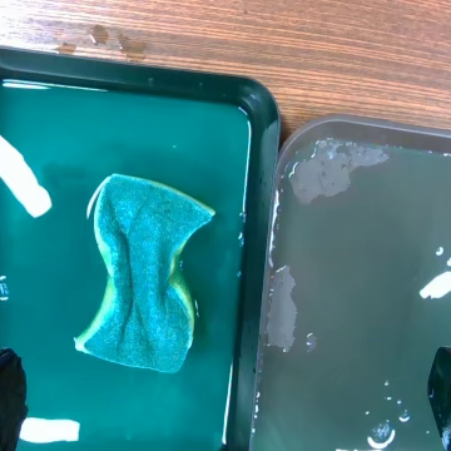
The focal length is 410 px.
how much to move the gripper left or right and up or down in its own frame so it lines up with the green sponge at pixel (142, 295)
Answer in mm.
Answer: left: 50 mm; down: 72 mm
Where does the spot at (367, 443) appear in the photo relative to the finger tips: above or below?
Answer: below
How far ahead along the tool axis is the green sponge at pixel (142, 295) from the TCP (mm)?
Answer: 131 mm
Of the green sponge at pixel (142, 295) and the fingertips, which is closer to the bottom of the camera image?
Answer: the fingertips
